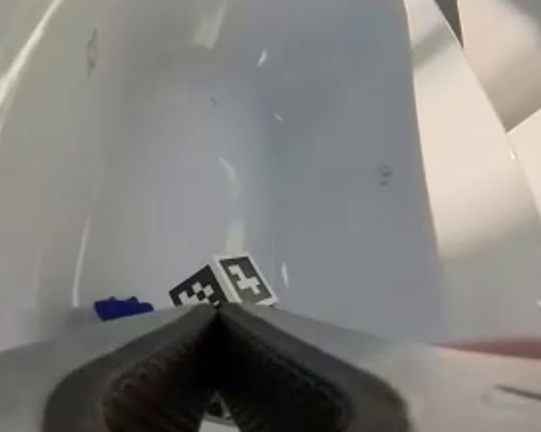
<question>How far away does the blue cloth at pixel (122,307) sit from the point where this was shot in centimetres? Round it. Return JSON.</question>
<answer>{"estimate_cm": 35}</answer>
<question>Between point (370,245) and point (211,156), which is nearer the lens? Return JSON.</question>
<answer>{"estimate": "point (370,245)"}</answer>
<question>Which of these two is further from the camera: point (164,86), point (422,172)? Return JSON.</question>
<answer>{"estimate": "point (164,86)"}</answer>
<question>How far does the camera sit from point (386,303) in centimetres? Round it. Return JSON.</question>
<answer>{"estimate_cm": 47}</answer>
<question>What is the true 3D distance from point (211,156) to the blue cloth at pixel (122,307) in centimetres? Round it. Return JSON.</question>
<answer>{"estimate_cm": 37}</answer>
<question>How far off is point (267,10) from whoever took this picture in centimetres? Round it. Return JSON.</question>
<answer>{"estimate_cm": 62}</answer>
<question>Distance of point (189,172) from the lens in centimetres? Round it. Return JSON.</question>
<answer>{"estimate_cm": 58}</answer>
